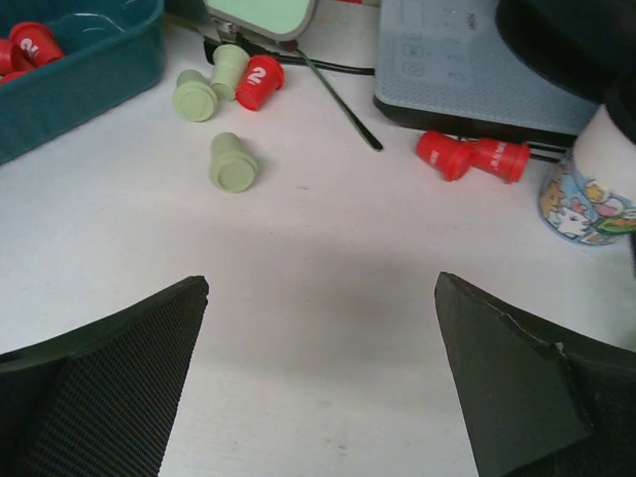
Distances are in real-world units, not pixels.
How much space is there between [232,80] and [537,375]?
0.346 metres

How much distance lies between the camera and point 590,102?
1.114 feet

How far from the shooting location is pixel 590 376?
0.205 feet

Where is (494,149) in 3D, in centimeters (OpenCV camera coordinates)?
(14.7, -7.4, 33.5)

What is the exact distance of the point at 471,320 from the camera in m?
0.113

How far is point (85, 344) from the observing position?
0.085 metres

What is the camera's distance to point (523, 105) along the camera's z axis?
1.087 feet

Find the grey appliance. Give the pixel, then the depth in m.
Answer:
[472, 50], 0.365 m

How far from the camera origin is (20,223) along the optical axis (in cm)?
28.8

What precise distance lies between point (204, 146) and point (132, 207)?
3.11 inches

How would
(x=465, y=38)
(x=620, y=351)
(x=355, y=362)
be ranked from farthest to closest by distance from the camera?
(x=465, y=38)
(x=355, y=362)
(x=620, y=351)

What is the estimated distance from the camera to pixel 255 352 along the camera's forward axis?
10.11 inches

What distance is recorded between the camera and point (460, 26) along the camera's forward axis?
1.264ft

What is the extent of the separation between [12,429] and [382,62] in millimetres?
351

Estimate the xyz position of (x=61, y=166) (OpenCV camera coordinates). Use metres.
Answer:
(-0.203, -0.057, 0.318)

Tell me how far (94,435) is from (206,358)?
0.177 m

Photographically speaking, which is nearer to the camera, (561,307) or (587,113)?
(561,307)

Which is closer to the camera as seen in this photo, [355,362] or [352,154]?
[355,362]
